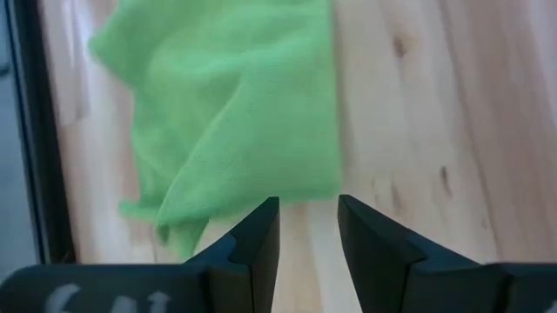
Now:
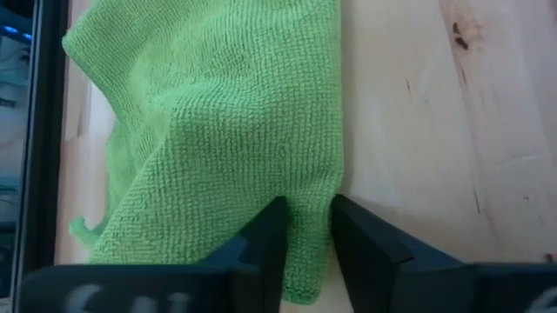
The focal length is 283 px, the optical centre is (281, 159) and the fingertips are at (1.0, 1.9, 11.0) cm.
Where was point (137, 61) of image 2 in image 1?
[160, 54]
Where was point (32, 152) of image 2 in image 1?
[33, 136]
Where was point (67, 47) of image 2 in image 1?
[96, 52]
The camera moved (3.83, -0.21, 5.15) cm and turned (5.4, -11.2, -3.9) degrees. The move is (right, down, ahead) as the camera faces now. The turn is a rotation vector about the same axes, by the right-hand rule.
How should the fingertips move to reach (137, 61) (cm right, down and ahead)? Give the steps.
In image 1: (160, 54)
Lens distortion: small
Without the rotation = (160, 54) rotated by (-5.4, 11.2, 3.9) degrees = (229, 83)
Shift in x = 229 - 137 = 92 px
Pixels from centre = 229 - 281 = -52 px
Depth = (focal length * move right - pixels from centre * move ahead) / shift = (283 * 3.83 - (-52) * 5.15) / 92 = (1083.89 - (-267.8)) / 92 = 1351.69 / 92 = 14.7 cm
Right of the camera: about -7.6 cm
Down from the camera: about -5.2 cm
Offset = (right, down, depth) - fingertips = (-7.6, -5.2, 14.7) - (1.0, 1.9, 11.0) = (-8.6, -7.1, 3.7) cm
Between the fingers? no
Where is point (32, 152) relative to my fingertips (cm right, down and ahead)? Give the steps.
In image 1: (33, 136)
Lens distortion: small
Without the rotation = (33, 136) rotated by (-5.4, 11.2, 3.9) degrees = (119, 151)
Shift in x = 119 - 32 = 87 px
Pixels from centre = 119 - 281 = -162 px
Depth = (focal length * move right - pixels from centre * move ahead) / shift = (283 * 3.83 - (-162) * 5.15) / 87 = (1083.89 - (-834.3)) / 87 = 1918.19 / 87 = 22.0 cm
Right of the camera: about -19.6 cm
Down from the camera: about -0.5 cm
Offset = (right, down, depth) - fingertips = (-19.6, -0.5, 22.0) - (1.0, 1.9, 11.0) = (-20.6, -2.4, 11.0) cm
Between the fingers? no
